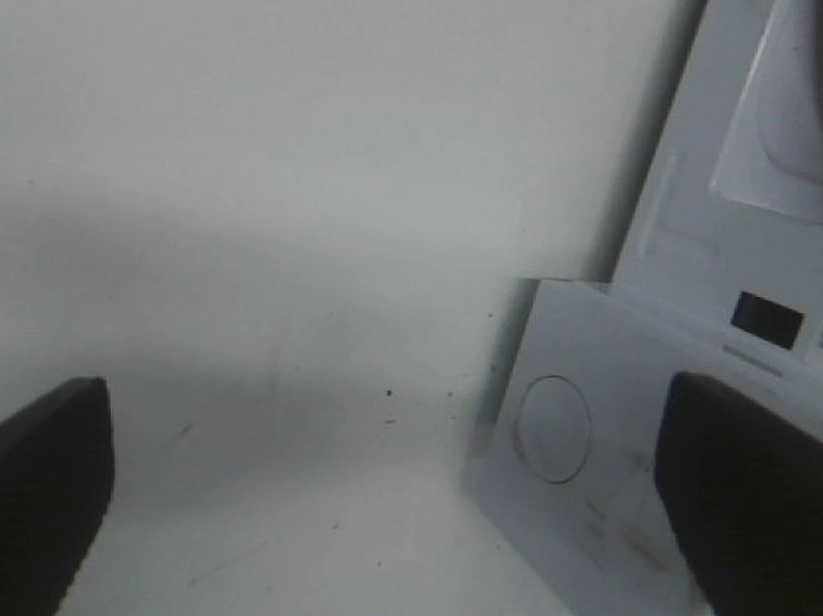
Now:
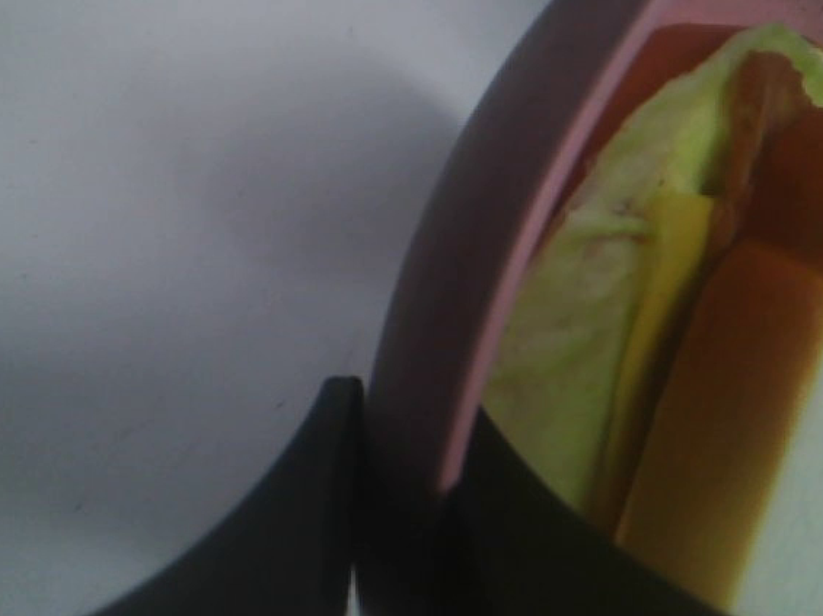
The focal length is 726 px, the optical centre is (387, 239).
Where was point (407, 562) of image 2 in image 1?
moved
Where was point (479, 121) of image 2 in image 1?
moved
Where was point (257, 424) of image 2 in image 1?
[171, 464]
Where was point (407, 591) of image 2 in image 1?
moved
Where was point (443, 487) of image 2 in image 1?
on the gripper
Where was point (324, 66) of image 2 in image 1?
[110, 3]
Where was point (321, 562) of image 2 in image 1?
on the gripper
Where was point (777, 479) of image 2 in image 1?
out of view
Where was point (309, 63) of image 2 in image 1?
[84, 4]
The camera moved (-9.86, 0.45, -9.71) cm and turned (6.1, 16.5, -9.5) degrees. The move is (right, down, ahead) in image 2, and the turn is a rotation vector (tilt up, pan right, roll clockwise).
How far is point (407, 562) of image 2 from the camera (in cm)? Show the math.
In image 1: it moved, so can't triangulate
Estimated depth: about 8.3 cm
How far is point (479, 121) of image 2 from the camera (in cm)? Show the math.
In image 1: it moved, so can't triangulate
Estimated depth: about 9.1 cm
